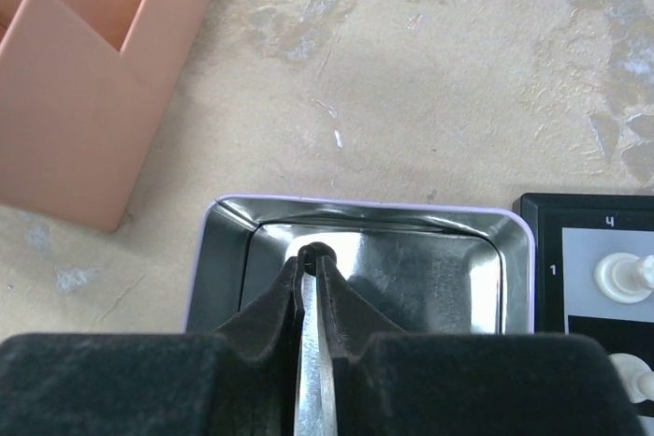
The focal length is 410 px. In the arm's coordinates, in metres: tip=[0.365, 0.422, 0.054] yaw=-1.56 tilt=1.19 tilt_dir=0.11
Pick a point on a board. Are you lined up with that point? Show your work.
Board: pixel (588, 225)
Where the gripper would land, going straight down: (330, 279)
Offset right in the picture ≈ 0.102 m
Offset up in the picture ≈ 0.014 m
Picture right, in the arm's axes = (cos(yaw), sin(yaw)) = (cos(-1.56), sin(-1.56)) = (0.011, -1.000)
Picture up, in the arm's axes = (-sin(yaw), cos(yaw)) = (1.000, 0.011)
Move = offset right × picture right + offset up × picture up = 0.102 × (0.011, -1.000) + 0.014 × (1.000, 0.011) = (0.015, -0.102) m
New position = tip + move = (0.365, 0.422) + (0.015, -0.102) = (0.380, 0.320) m
Distance to move = √(0.015² + (-0.102)²) = 0.103 m
Lined up (within 0.02 m)? 0.103 ≥ 0.02, so no
